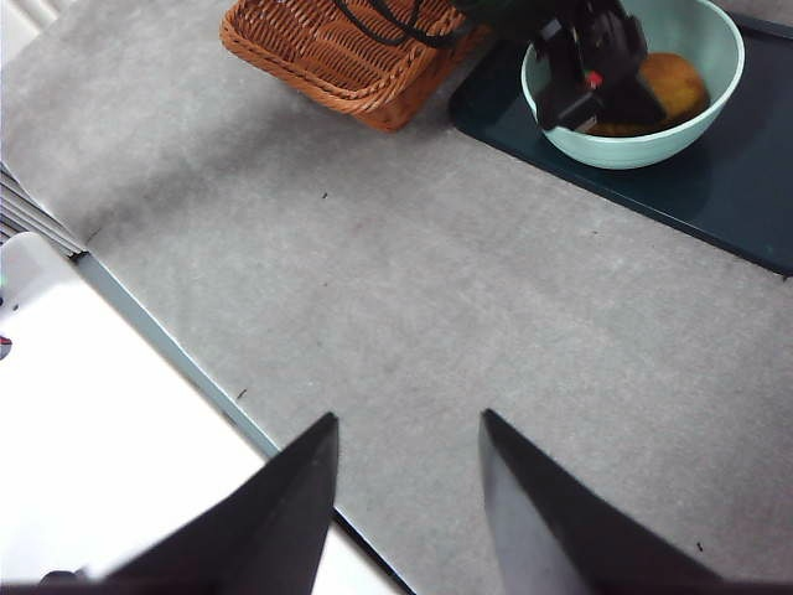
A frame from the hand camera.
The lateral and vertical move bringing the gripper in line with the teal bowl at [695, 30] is 0.172 m to the right and 0.099 m up.
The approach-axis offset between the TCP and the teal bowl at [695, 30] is 0.263 m.
